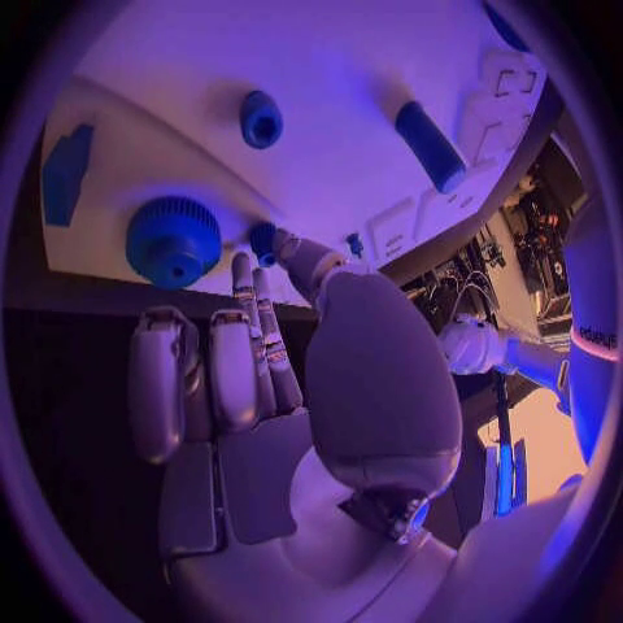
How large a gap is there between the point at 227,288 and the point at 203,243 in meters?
0.089

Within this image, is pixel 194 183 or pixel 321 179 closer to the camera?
pixel 194 183

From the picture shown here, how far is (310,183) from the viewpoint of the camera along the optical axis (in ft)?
0.333

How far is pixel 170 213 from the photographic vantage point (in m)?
0.070

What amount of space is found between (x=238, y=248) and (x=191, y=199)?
54 millimetres

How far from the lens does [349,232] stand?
0.171m

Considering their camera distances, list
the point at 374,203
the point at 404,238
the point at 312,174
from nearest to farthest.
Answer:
1. the point at 312,174
2. the point at 374,203
3. the point at 404,238

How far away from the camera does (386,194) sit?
0.432ft

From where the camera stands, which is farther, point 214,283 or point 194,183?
point 214,283

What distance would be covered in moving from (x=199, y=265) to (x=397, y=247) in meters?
0.248

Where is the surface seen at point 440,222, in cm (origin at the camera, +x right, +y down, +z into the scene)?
(20.5, -10.9, 20.9)

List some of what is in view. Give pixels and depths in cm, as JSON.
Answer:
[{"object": "blue cap", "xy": [261, 121], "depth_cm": 4.1}, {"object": "blue cylinder", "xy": [430, 144], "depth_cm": 5.2}, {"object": "small blue knob", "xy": [264, 240], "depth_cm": 11.8}, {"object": "big ribbed blue gear", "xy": [171, 243], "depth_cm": 7.6}]

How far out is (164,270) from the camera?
83mm

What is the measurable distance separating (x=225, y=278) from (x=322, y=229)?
10.0cm

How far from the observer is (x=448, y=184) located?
0.177 feet

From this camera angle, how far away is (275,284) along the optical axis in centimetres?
20.6

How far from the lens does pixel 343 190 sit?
0.114m

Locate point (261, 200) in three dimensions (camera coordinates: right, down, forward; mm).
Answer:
(-29, -56, 101)
